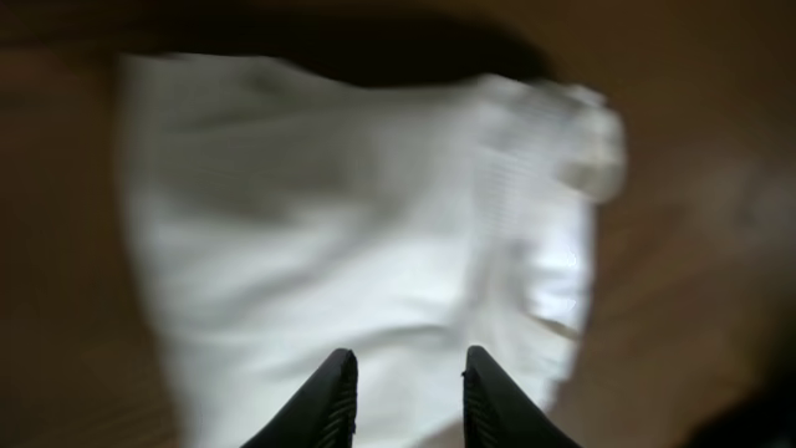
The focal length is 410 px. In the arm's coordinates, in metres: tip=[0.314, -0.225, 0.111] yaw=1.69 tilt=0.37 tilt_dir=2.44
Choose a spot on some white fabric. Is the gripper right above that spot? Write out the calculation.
White fabric: at (361, 219)
Going straight down, the gripper lands at: (336, 243)
Offset right in the picture ~ 0.012 m
Offset up in the picture ~ 0.012 m
Picture right, in the arm's axes = (cos(yaw), sin(yaw)) = (cos(1.69), sin(1.69)) = (-0.119, 0.993)
Picture up, in the arm's axes = (-sin(yaw), cos(yaw)) = (-0.993, -0.119)
Move = offset right * picture right + offset up * picture up = 0.012 * (-0.119, 0.993) + 0.012 * (-0.993, -0.119) = (-0.013, 0.010) m
Target = tip + move = (0.314, -0.225) + (-0.013, 0.010) = (0.301, -0.215) m
Length of the move = sqrt((-0.013)**2 + 0.010**2) = 0.016 m
Lined up (within 0.02 m)? 0.016 < 0.02, so yes
